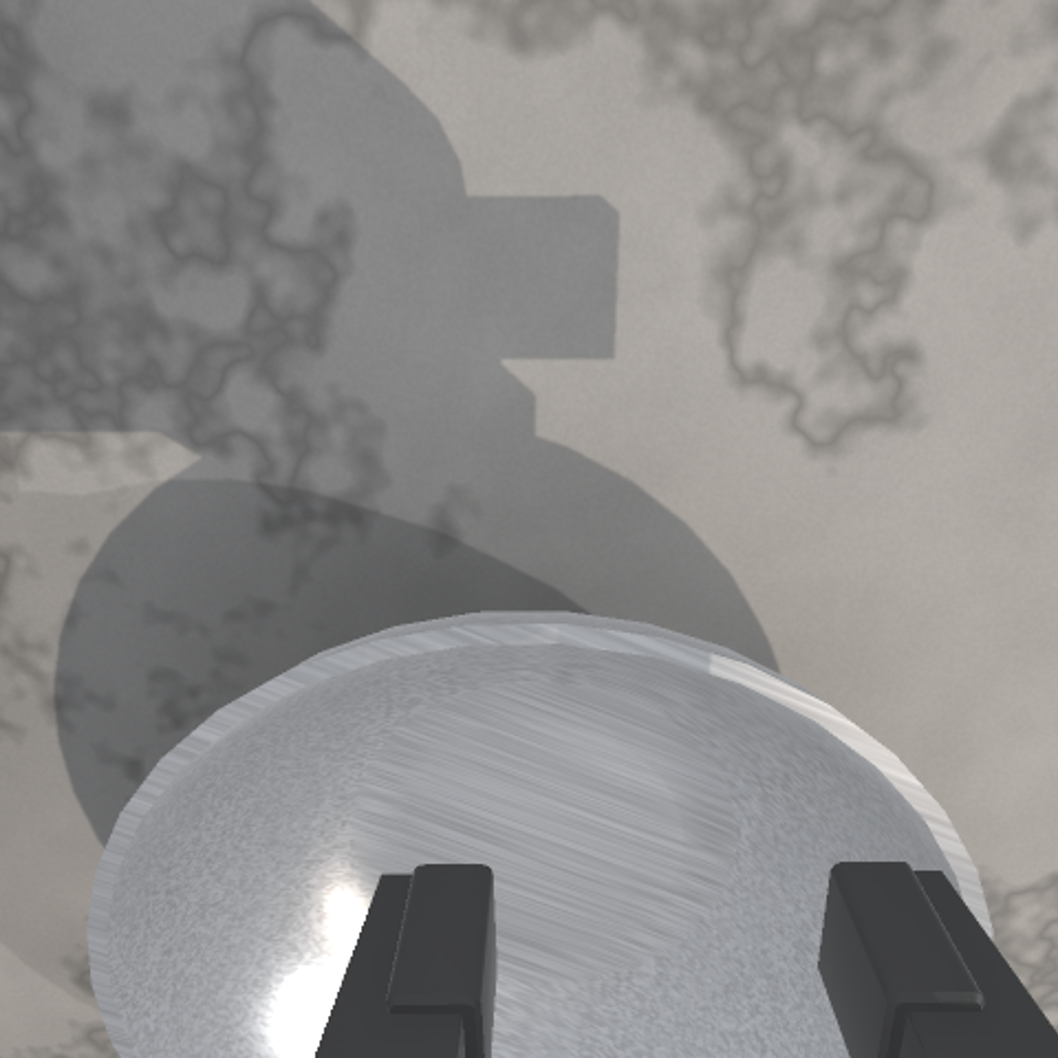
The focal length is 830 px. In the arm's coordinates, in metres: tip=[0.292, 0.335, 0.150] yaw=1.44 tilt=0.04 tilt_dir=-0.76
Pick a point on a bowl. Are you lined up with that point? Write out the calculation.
Bowl: pixel (541, 779)
Where the gripper would land: (625, 645)
Error right in the picture ≈ -0.015 m
Error up in the picture ≈ -0.040 m
Picture right, in the arm's axes = (cos(yaw), sin(yaw)) = (cos(1.44), sin(1.44)) = (0.130, 0.991)
Picture up, in the arm's axes = (-sin(yaw), cos(yaw)) = (-0.991, 0.130)
Move = error right · picture right + error up · picture up = -0.015 · (0.130, 0.991) + (-0.040) · (-0.991, 0.130) = (0.038, -0.020) m
New position = tip + move = (0.292, 0.335) + (0.038, -0.020) = (0.330, 0.315) m
Distance to move = √(0.038² + (-0.020)²) = 0.043 m
Lined up (within 0.02 m)? 0.043 ≥ 0.02, so no
